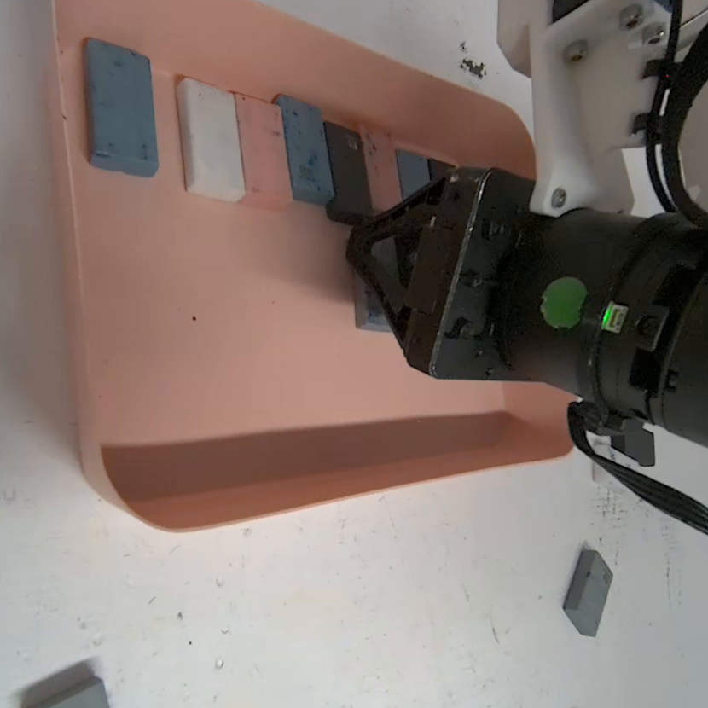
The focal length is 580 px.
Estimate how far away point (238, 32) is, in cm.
23.6
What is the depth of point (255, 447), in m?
0.243
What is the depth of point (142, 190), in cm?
22.9
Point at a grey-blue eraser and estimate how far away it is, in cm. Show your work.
Position in the image: (123, 146)
Opposite edges: (118, 46), (124, 172)
Span in the image = √((124 - 118)² + (172 - 46)²) = 126 px
Actual span ≈ 4.7 cm
Distance from the camera = focal length × actual span / span in the image = 580 × 4.7 / 126 = 21.6 cm
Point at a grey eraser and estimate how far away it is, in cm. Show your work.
Position in the image: (589, 583)
Opposite edges: (576, 629), (599, 555)
Span in the image = √((599 - 576)² + (629 - 555)²) = 77 px
Actual span ≈ 4.7 cm
Distance from the camera = focal length × actual span / span in the image = 580 × 4.7 / 77 = 35.4 cm
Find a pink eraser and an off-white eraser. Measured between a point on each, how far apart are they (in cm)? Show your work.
Pink eraser: pixel (259, 114), depth ≈ 25.8 cm
Off-white eraser: pixel (208, 124), depth ≈ 24.1 cm
Offset in the image plane ≈ 2.4 cm
Depth offset = 25.8 - 24.1 = 1.7 cm
Distance = √(offset in the image plane² + depth offset²) = √(2.4² + 1.7²) = 2.9 cm
